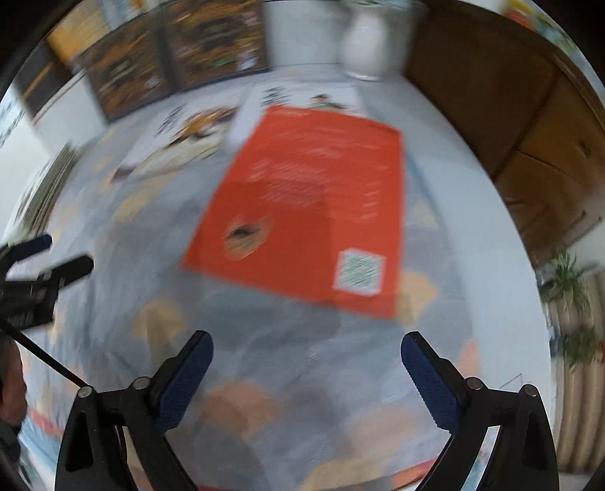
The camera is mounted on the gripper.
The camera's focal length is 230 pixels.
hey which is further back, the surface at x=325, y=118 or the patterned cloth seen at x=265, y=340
The surface at x=325, y=118

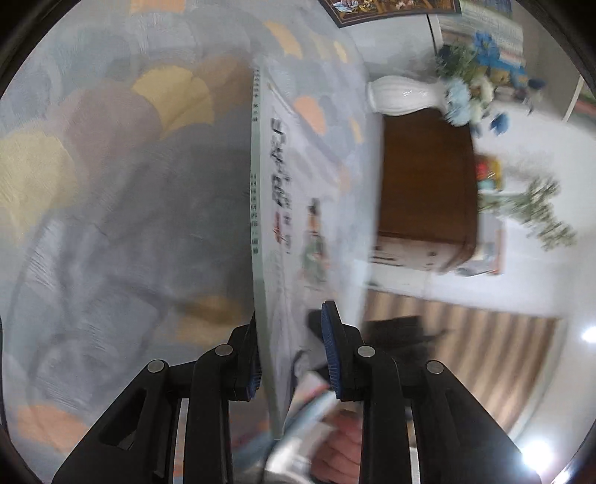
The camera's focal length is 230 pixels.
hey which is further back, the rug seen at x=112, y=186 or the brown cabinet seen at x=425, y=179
The brown cabinet

